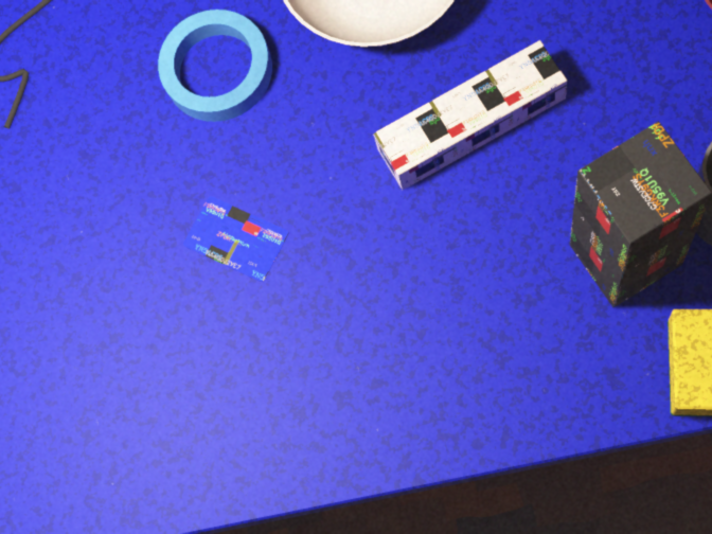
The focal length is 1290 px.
- distance from camera to the card at pixel (235, 238) (centimetres): 119
- distance from camera to the box at pixel (636, 213) (centimetres): 95
- camera range to the spot at (509, 414) (centimetres): 112
- proximity winner the spot at (665, 419) vs the spot at (172, 5): spot at (665, 419)
- depth of the spot at (248, 34) (centimetres): 122
- the spot at (465, 290) camera depth (centimetres): 115
- the box at pixel (636, 213) to the spot at (276, 52) dist (centimetres): 44
